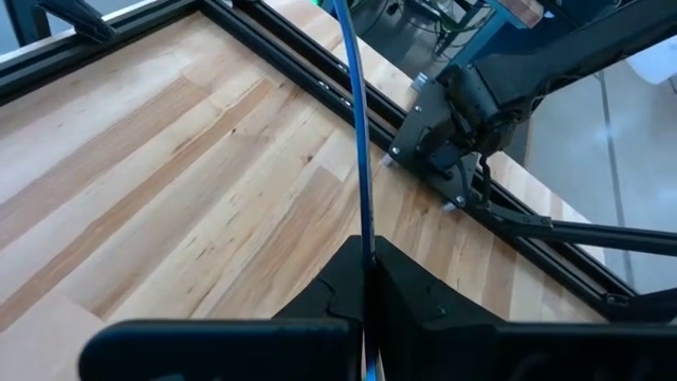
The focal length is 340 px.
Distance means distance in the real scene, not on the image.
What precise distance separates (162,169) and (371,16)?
2.024m

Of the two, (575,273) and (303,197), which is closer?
(303,197)

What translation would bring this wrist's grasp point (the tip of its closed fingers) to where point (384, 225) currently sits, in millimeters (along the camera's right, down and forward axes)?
(41, 19, 293)

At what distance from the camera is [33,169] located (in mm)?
270

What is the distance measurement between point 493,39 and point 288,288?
4.359 feet

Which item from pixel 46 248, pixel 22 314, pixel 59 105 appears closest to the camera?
pixel 22 314

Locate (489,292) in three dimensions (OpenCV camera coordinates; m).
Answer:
(0.186, 0.124, 0.427)

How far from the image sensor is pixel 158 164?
0.317 meters

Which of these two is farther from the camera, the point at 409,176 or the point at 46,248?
the point at 409,176

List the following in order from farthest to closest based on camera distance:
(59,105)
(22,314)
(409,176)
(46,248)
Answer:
(409,176) > (59,105) > (46,248) > (22,314)

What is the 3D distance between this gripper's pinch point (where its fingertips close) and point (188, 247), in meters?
0.234

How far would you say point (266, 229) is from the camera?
0.335 m

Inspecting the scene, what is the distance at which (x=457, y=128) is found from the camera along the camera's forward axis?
1.339 ft

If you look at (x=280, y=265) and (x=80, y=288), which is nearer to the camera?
(x=80, y=288)

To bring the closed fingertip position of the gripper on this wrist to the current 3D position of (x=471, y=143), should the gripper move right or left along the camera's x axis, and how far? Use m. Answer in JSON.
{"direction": "right", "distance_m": 0.145}

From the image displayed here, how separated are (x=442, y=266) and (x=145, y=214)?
0.322 meters

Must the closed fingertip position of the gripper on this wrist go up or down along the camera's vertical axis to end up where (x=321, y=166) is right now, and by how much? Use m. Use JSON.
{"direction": "up", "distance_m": 0.051}

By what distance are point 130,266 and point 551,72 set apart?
1.369 ft

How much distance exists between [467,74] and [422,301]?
37.9 centimetres

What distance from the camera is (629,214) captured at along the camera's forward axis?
246.6 centimetres

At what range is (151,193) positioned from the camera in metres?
0.302

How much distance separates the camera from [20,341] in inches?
8.67

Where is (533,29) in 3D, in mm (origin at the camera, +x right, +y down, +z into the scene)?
(702, -599, 1235)

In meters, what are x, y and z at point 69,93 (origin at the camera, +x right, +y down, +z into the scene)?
(-0.249, -0.092, 0.311)

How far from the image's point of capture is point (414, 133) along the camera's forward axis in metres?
0.467

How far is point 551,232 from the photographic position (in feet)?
1.451

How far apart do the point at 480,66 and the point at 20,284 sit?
1.471ft
